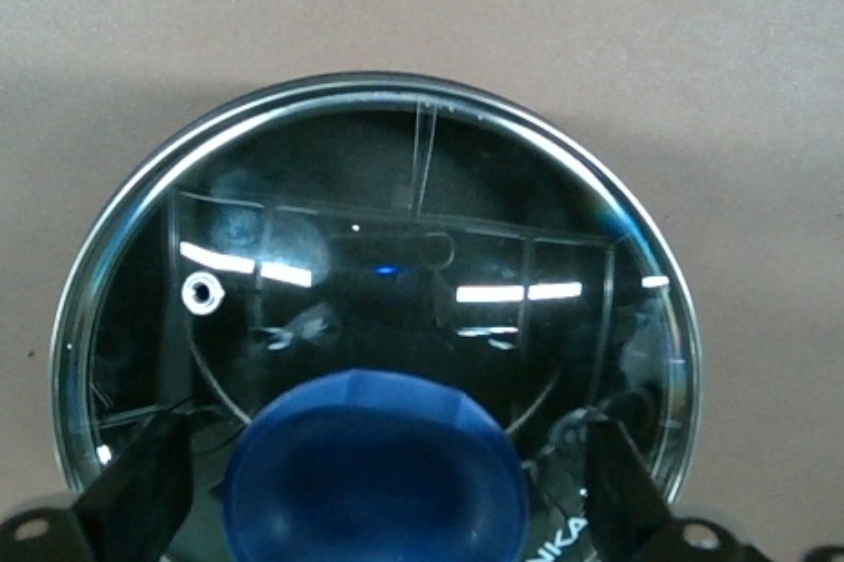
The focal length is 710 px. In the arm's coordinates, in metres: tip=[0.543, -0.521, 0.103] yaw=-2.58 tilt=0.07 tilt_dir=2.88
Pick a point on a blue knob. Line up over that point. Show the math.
Blue knob: at (370, 490)
Spot straight below the gripper: (388, 463)
Offset right in the image: about -0.004 m
Offset up in the image: about 0.007 m (as if seen from straight overhead; perspective puts the point's pixel below the landing spot)
Image right, in the arm's axes = (cos(yaw), sin(yaw)) = (cos(-2.58), sin(-2.58)) = (-0.846, -0.533)
Image up, in the arm's axes = (-sin(yaw), cos(yaw)) = (0.533, -0.846)
Move = offset right * image right + offset up * image up = -0.004 * (-0.846, -0.533) + 0.007 * (0.533, -0.846) = (0.007, -0.004) m
New position = tip + move = (0.543, -0.521) + (0.007, -0.004) = (0.550, -0.525) m
Distance to move = sqrt(0.007^2 + (-0.004)^2) = 0.008 m
Lined up to begin with (within 0.02 m)? 0.008 < 0.02, so yes
